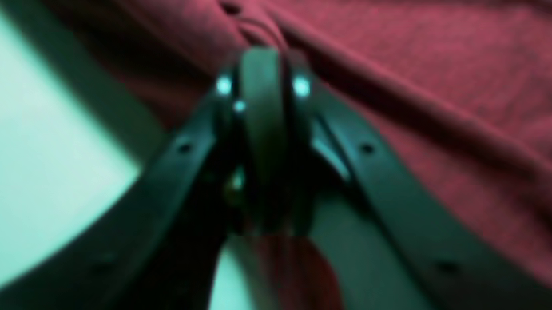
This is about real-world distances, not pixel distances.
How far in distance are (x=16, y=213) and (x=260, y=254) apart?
0.091 metres

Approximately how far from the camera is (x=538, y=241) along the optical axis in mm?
162

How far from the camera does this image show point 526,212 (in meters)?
0.164

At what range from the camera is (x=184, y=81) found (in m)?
0.165

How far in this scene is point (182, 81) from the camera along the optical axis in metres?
0.165

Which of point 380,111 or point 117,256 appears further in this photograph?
point 380,111

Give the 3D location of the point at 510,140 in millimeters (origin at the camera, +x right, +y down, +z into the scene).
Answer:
(90, -6, 167)

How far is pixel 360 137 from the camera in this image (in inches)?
3.39

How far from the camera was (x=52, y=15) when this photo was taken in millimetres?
186

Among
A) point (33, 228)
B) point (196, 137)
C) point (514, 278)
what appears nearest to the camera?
point (514, 278)

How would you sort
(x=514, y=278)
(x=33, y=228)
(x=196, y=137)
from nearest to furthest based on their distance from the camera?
(x=514, y=278), (x=196, y=137), (x=33, y=228)

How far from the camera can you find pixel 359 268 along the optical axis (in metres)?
0.078

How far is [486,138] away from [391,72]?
4.5cm

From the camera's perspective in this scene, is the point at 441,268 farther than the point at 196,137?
No

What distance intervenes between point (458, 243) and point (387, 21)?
15.1 centimetres

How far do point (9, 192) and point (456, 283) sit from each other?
0.165 meters

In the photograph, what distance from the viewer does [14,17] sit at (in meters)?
0.189

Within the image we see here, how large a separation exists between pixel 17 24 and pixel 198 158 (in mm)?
157

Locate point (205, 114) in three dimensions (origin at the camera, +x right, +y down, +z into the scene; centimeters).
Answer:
(-1.5, -0.9, 9.4)

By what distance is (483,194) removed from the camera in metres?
0.167

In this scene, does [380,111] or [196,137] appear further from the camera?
[380,111]

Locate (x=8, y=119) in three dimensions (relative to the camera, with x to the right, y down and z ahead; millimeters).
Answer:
(-107, -15, 175)

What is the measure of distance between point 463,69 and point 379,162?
0.422ft
